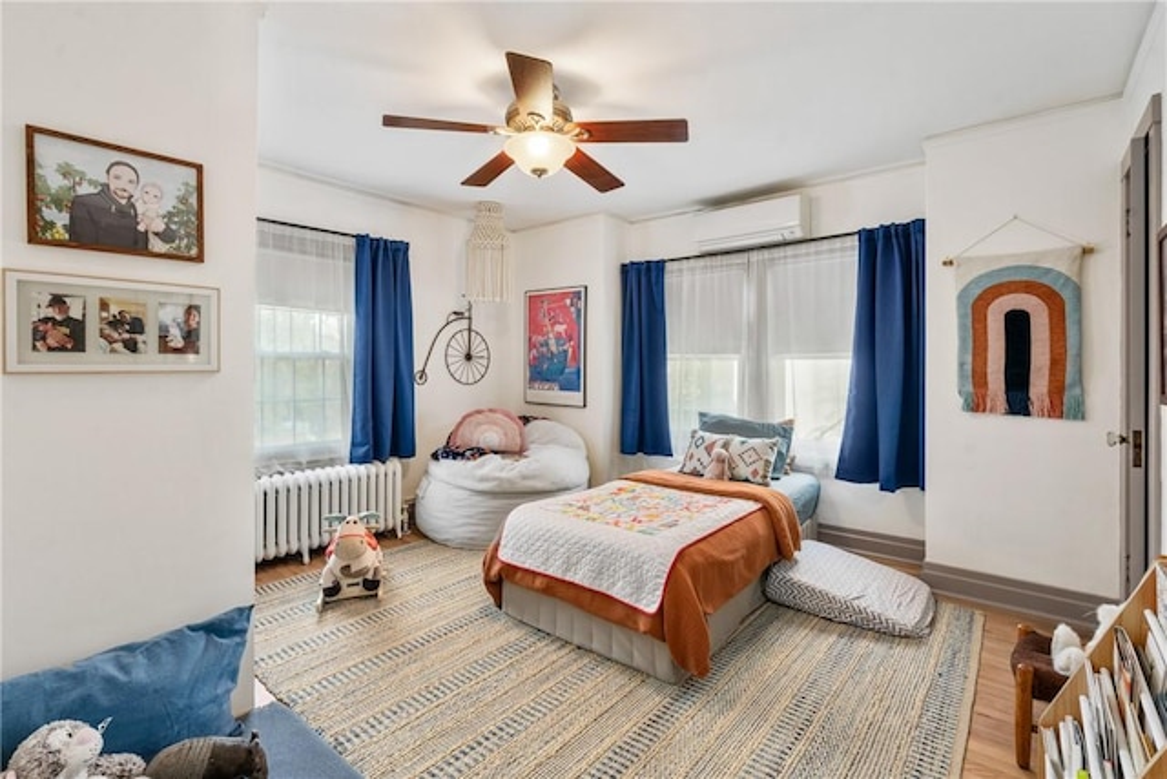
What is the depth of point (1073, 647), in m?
1.76
